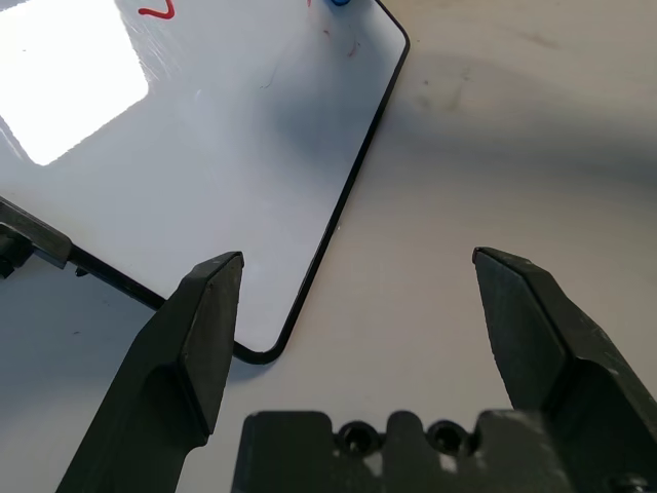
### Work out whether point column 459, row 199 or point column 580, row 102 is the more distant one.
point column 580, row 102

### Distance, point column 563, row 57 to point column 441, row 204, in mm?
102

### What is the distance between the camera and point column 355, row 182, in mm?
131

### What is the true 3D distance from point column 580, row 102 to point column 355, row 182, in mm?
96

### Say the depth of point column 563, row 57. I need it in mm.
169

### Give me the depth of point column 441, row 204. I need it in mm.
126

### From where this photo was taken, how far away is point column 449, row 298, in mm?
109

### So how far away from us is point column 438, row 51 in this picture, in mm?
171

